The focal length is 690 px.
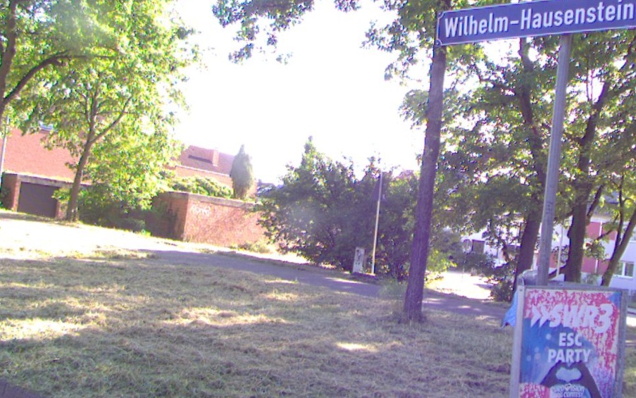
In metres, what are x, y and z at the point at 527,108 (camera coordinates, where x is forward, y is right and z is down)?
(23.18, 7.15, -2.94)

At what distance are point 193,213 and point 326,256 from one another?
11372 millimetres

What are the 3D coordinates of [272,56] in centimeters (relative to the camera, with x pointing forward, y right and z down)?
(1221, -76, -235)

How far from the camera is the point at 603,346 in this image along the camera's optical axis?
141 inches

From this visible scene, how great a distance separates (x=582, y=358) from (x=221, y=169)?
77597 millimetres

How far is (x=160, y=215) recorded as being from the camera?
32.2m

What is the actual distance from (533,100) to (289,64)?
46.7 feet

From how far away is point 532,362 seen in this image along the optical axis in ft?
26.4

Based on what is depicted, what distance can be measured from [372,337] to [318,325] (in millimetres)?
792

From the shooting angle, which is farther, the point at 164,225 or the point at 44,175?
the point at 44,175

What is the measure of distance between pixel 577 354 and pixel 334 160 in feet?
69.3

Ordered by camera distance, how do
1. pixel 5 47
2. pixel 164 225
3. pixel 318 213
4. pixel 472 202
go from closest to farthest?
pixel 5 47 < pixel 318 213 < pixel 472 202 < pixel 164 225

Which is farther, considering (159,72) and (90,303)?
(159,72)

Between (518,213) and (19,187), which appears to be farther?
(19,187)

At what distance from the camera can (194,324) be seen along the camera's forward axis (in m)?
7.97

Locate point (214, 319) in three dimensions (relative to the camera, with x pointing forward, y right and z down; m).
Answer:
(8.68, -1.26, 1.43)

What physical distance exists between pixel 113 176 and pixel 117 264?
18.6 meters

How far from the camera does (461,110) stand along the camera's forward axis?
2319cm

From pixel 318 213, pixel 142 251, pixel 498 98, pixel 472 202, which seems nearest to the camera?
pixel 142 251

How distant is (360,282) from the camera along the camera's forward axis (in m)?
18.8

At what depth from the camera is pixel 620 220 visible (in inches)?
957

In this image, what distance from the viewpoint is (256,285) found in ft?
45.9

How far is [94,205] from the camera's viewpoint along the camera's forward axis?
32.6m
